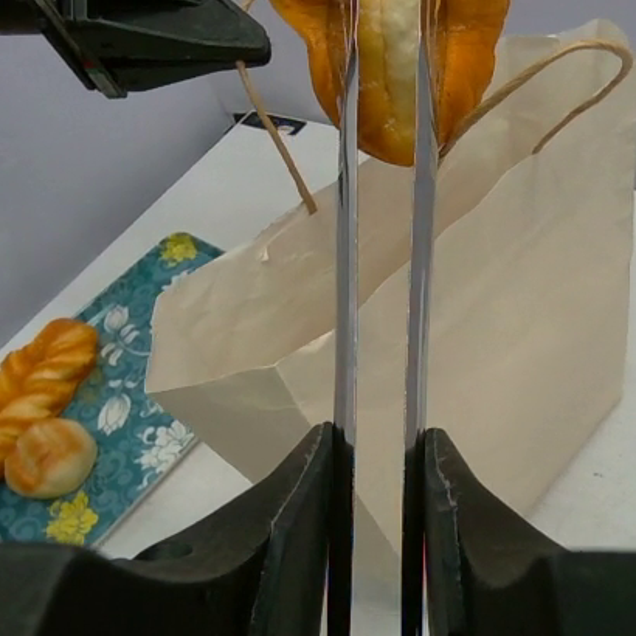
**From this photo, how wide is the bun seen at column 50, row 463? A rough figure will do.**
Around 73 mm.

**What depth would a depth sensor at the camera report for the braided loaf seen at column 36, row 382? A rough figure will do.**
Around 638 mm.

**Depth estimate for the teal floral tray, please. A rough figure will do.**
Around 612 mm.

